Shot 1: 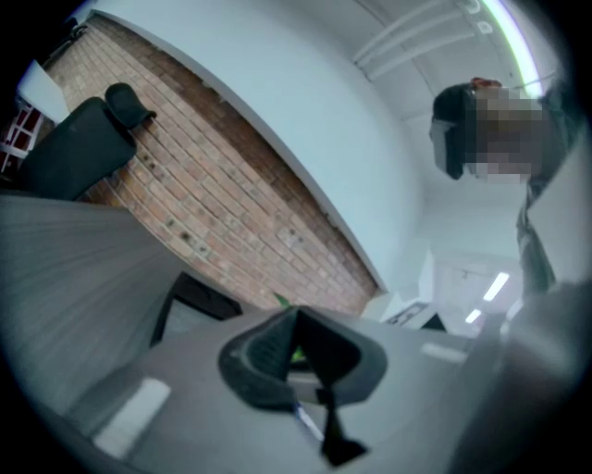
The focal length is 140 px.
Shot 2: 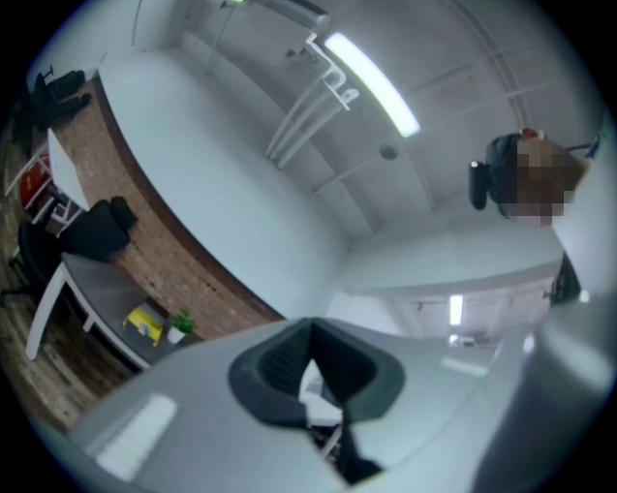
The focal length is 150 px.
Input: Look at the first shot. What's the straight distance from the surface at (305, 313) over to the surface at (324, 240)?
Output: 75.9cm
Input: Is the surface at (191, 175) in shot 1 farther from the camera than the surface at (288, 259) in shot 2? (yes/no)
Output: no
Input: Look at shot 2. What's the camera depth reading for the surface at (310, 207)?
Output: 198.4cm
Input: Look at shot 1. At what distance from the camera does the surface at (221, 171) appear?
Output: 53.2cm
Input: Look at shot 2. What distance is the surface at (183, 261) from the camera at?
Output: 106.0cm
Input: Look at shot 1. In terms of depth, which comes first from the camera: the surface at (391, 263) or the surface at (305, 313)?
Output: the surface at (305, 313)
